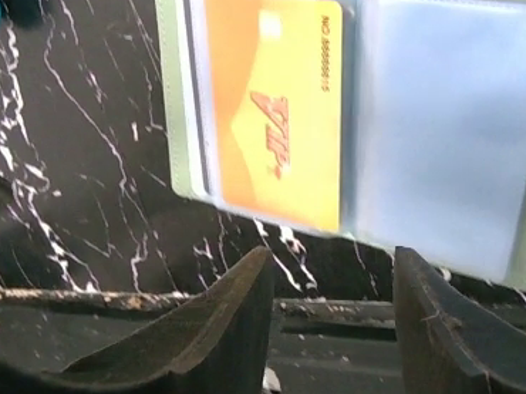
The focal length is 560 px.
If this photo were mirrored left to right, would the part of the grey-green bifold card holder @ (x=468, y=73) end up on the right half? no
If you cut the photo in half but wanted to keep the part of the grey-green bifold card holder @ (x=468, y=73), which half would you throw away, right or left? left
